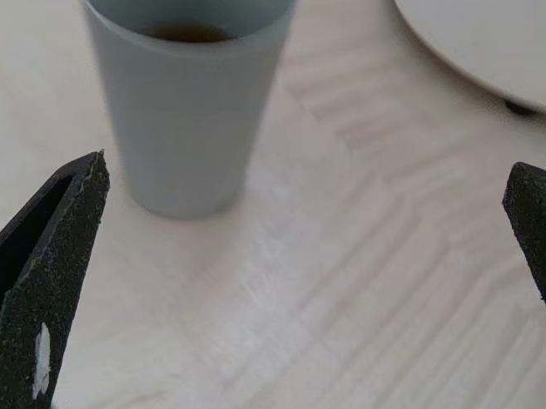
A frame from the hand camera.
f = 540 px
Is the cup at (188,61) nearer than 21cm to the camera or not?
Yes.
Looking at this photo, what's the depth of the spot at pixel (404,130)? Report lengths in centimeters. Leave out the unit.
31.8
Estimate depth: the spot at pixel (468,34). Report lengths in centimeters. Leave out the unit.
31.1
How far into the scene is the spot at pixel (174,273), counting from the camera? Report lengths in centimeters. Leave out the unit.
24.4
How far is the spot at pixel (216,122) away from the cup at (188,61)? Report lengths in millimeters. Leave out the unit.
33
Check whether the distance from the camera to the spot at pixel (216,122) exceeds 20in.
No.
